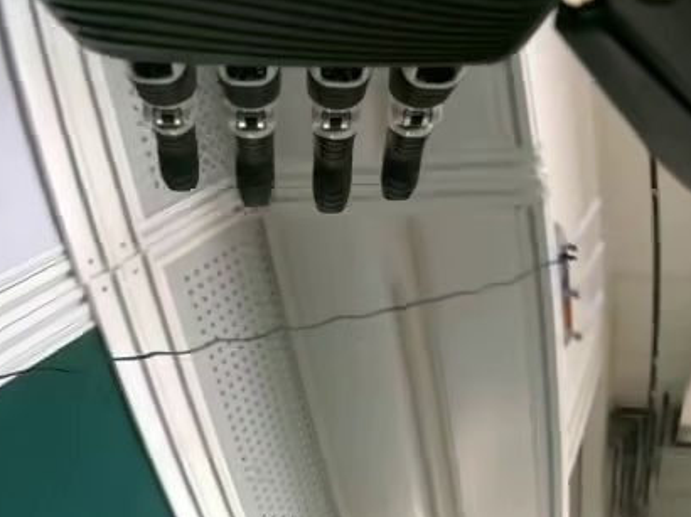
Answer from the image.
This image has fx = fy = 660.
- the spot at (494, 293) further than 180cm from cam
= no
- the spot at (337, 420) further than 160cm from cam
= no
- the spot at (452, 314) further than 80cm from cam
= yes
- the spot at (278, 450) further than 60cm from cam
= yes
